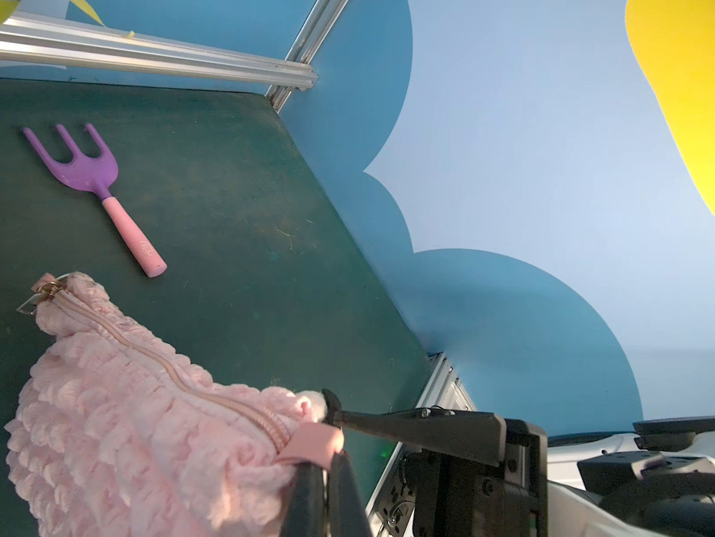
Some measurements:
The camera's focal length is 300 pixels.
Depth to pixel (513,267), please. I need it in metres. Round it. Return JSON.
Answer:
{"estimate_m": 0.62}
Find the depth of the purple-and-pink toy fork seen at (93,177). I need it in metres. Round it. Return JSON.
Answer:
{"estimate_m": 0.34}
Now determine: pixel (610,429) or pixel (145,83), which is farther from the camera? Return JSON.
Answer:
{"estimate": "pixel (610,429)"}
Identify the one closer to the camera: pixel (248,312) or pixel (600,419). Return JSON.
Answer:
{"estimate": "pixel (248,312)"}
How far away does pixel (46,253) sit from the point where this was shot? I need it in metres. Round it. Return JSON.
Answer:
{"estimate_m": 0.29}
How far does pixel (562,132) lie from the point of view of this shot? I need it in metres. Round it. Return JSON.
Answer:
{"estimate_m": 0.52}
